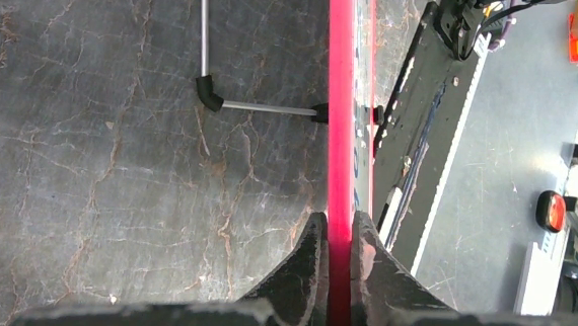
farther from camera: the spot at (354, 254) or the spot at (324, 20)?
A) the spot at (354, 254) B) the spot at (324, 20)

B)

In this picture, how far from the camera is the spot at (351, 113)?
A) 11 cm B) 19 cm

A)

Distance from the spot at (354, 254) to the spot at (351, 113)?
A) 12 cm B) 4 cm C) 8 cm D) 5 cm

B)

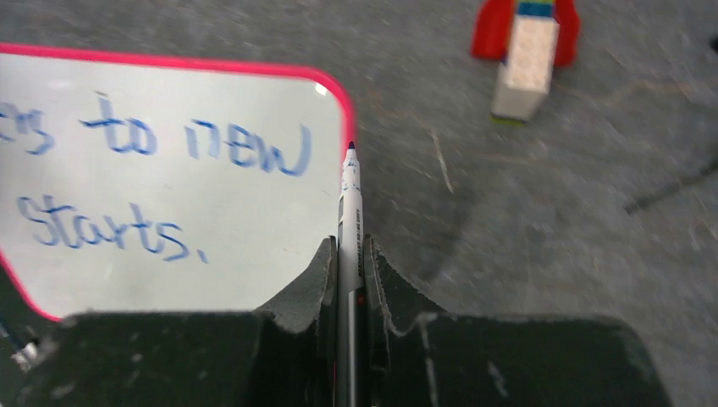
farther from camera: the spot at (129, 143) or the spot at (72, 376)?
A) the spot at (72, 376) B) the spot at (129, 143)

B)

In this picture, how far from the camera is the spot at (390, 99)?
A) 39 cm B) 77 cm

A)

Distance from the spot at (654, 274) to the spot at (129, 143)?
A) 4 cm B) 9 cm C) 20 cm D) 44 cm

D)

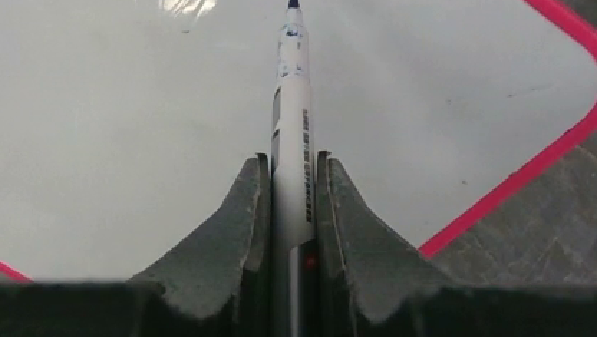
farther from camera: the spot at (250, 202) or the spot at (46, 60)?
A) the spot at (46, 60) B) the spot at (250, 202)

A)

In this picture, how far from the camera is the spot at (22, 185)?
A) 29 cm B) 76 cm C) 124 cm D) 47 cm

A)

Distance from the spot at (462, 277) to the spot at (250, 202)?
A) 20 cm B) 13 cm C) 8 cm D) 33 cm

D)

